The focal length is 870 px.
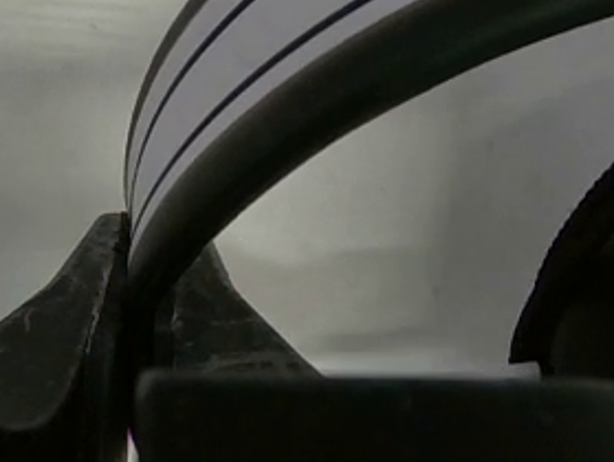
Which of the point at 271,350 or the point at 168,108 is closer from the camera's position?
the point at 271,350

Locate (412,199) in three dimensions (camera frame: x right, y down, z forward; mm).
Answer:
(29, -9, 250)

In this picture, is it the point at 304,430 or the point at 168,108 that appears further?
the point at 168,108

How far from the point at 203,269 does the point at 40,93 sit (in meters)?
0.123

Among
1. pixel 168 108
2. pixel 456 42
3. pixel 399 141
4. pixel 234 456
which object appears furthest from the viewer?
pixel 399 141

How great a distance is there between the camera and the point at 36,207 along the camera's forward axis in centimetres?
22.3

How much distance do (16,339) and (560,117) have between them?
20.1 centimetres

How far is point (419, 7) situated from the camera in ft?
0.290

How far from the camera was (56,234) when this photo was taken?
22.6 centimetres

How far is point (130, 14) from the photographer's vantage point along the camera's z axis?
0.221 metres

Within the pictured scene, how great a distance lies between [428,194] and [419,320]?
0.036 metres

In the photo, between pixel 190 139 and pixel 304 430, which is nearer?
pixel 304 430

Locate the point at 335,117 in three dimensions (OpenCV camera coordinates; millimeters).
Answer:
(3, -12, 91)

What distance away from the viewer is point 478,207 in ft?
0.838

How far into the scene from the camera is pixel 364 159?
0.244 meters

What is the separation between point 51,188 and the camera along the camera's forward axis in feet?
0.732

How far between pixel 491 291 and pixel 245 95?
17.5cm

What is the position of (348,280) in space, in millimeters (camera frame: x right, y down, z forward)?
(11, 13, 249)

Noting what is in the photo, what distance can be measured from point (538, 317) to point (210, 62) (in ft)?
0.418

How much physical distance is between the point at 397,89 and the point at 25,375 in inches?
1.81

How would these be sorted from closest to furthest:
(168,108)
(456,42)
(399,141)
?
(456,42)
(168,108)
(399,141)

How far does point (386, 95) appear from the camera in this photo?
89mm

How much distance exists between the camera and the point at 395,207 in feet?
0.816
